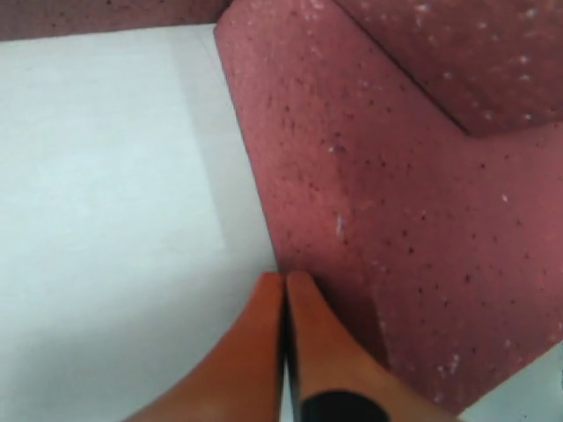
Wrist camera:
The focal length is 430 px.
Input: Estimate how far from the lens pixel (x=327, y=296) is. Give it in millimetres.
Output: roughly 112 mm
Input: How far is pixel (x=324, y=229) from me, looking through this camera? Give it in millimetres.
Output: roughly 108 mm
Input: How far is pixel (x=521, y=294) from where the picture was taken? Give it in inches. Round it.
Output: roughly 5 in
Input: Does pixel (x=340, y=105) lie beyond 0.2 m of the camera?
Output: nope
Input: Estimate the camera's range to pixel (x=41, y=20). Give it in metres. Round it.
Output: roughly 0.11 m
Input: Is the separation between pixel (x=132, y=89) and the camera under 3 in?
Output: nope
